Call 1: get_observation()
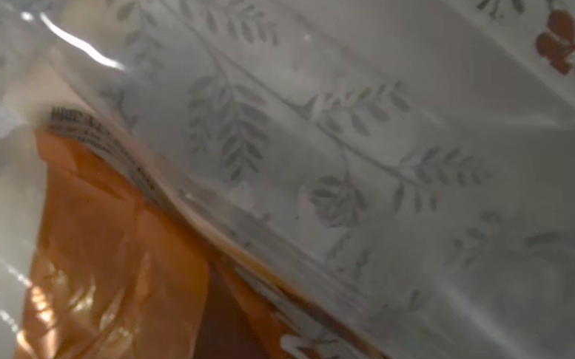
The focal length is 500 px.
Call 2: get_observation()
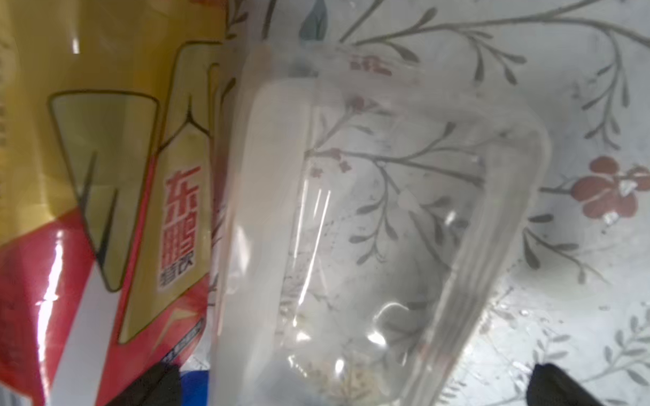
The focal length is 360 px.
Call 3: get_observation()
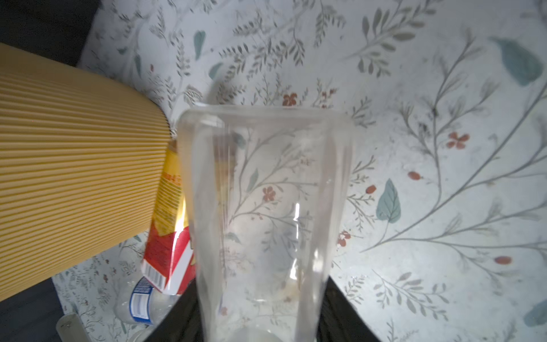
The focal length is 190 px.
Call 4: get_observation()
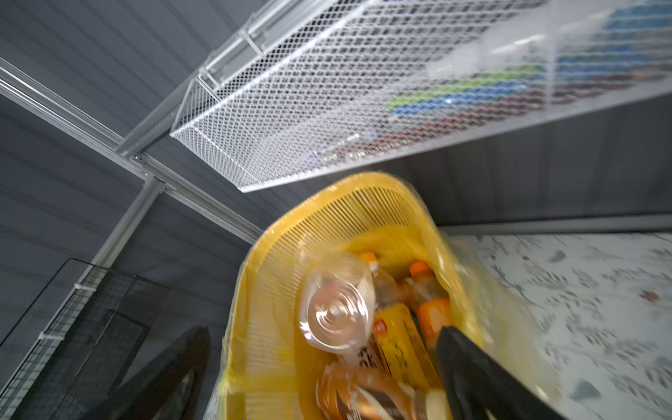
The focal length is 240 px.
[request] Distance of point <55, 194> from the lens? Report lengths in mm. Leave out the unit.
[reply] 488
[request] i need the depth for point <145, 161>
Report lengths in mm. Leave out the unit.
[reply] 597
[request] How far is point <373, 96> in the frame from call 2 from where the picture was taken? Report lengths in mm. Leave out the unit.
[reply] 111
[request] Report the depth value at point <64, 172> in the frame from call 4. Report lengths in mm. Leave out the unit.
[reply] 501
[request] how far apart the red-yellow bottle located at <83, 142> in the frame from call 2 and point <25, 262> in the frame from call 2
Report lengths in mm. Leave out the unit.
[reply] 31
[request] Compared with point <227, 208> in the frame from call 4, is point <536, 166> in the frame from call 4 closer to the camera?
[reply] Yes.
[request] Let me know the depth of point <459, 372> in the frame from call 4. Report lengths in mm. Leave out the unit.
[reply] 81
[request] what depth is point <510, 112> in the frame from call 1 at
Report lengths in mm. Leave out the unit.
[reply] 163
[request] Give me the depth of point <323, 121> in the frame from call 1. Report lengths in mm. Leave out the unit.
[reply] 147
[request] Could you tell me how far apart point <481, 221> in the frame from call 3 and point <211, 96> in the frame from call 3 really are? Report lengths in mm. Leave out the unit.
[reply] 255
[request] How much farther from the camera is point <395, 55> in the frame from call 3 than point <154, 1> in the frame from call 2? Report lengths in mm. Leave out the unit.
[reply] 64
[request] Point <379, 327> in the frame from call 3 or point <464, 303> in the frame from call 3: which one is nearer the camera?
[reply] point <464, 303> in the frame from call 3
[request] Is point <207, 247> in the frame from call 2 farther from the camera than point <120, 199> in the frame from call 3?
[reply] No.
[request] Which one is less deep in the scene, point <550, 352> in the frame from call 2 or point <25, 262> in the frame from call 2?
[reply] point <25, 262> in the frame from call 2
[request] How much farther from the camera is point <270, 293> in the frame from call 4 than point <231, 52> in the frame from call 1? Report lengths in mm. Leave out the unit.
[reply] 196
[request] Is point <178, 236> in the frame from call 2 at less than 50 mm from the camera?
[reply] No.
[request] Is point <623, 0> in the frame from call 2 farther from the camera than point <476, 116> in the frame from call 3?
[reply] No.
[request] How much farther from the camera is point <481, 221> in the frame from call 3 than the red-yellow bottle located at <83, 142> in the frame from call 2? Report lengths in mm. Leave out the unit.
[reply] 46
